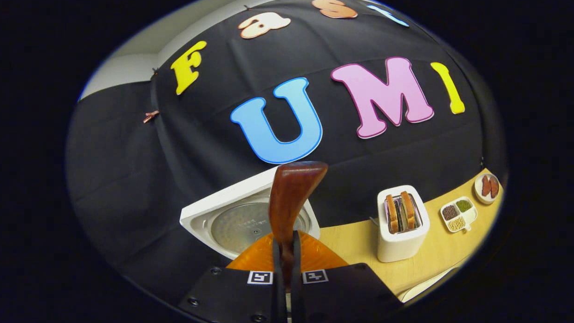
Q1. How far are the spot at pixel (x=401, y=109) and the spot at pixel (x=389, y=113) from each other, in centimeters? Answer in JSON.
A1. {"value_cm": 5.7}

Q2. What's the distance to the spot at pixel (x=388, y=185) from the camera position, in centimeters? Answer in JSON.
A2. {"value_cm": 49.7}

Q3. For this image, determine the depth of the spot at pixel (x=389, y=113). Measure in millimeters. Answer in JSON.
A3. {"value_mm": 412}

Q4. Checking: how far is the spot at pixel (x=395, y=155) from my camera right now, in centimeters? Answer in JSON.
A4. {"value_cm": 45.5}

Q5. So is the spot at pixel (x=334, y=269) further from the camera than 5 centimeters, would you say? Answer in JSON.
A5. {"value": true}

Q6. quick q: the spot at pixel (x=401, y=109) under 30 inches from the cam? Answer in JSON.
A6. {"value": true}

